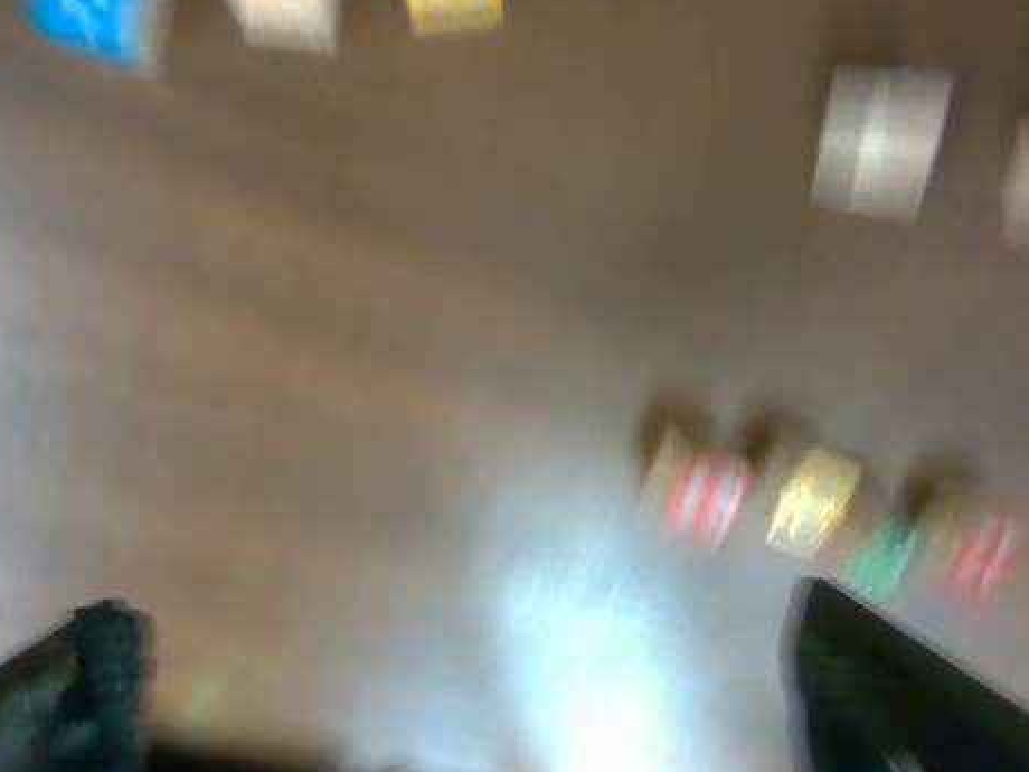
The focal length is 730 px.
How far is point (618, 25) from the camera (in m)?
0.28
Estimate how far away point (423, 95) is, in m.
0.28
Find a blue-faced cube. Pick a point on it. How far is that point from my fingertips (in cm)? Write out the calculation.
Where the fingertips would meet: pixel (436, 637), depth ~ 9.5 cm
Blue-faced cube: pixel (97, 12), depth ~ 23.5 cm
Ahead = object depth - fingertip depth = 23.5 - 9.5 = 14.0 cm
Right of the fingertips ~ -11.2 cm
Down from the fingertips ~ -15.4 cm
Straight-line distance = sqrt(ahead**2 + right**2 + down**2) = sqrt(14.0**2 + (-11.2)**2 + (-15.4)**2) = 23.6 cm
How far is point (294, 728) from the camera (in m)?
0.42
